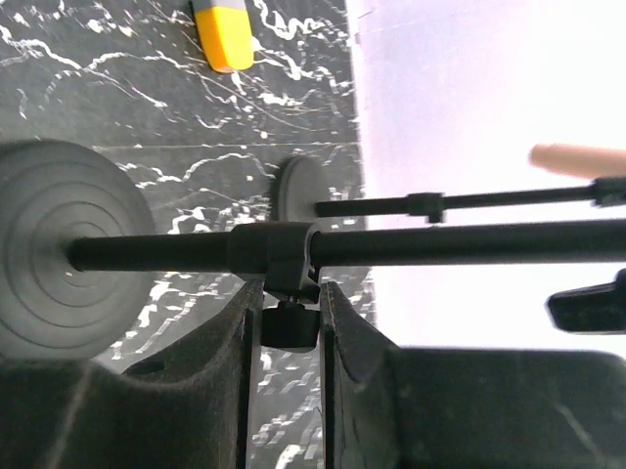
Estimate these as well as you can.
The estimated depth of pixel (x=112, y=409) from the camera is 3.2 cm.
In terms of distance to the camera, between pixel (x=293, y=172) and pixel (x=247, y=57) the larger belongs to pixel (x=293, y=172).
From the viewpoint of this photo, pixel (x=584, y=282) is 55.5 cm away.
The range from the camera to pixel (x=249, y=64) is 34.0 cm.
The distance between the lens and pixel (x=489, y=111) is 56.1 cm.
Pixel (x=17, y=384) is at a depth of 3.3 cm.
The actual distance between pixel (x=584, y=282) and pixel (x=247, y=57) is close to 50.8 cm.
